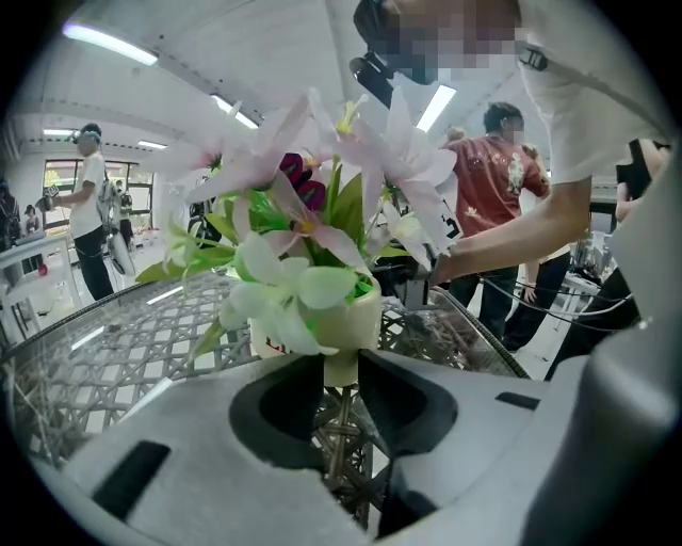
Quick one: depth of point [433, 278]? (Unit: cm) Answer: Estimated at 22.6 centimetres.
